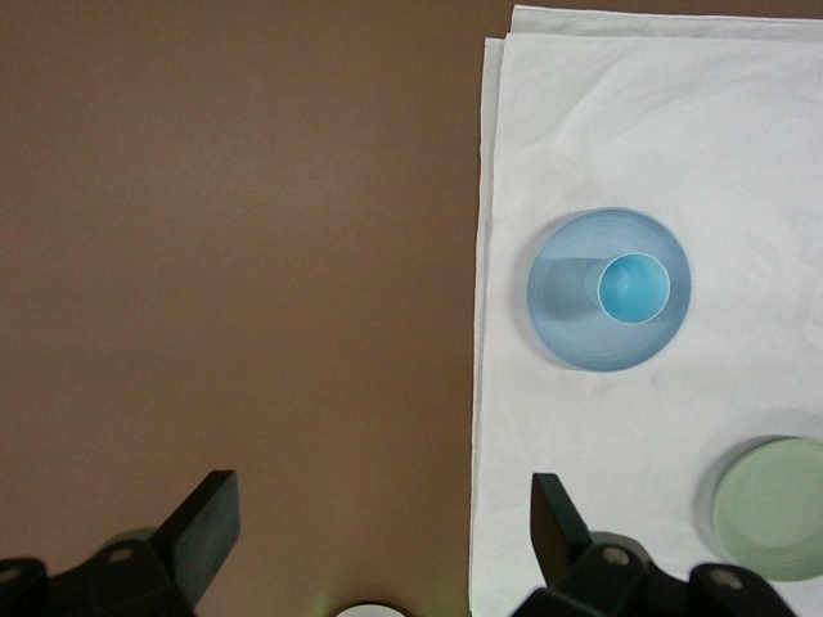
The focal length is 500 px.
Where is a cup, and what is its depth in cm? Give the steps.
Position in the image: (626, 286)
Edge pixels: (584, 288), (670, 288)
Span in the image = 670 - 584 = 86 px
Physical span: about 9.6 cm
Distance from the camera = focal length * physical span / span in the image = 500 * 9.6 / 86 = 55.8 cm
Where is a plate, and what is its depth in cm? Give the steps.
Position in the image: (579, 333)
Edge pixels: (527, 289), (689, 289)
Span in the image = 689 - 527 = 162 px
Physical span: about 19.3 cm
Distance from the camera = focal length * physical span / span in the image = 500 * 19.3 / 162 = 59.6 cm
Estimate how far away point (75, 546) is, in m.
0.685
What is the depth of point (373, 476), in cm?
65.7
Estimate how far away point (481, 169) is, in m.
0.596
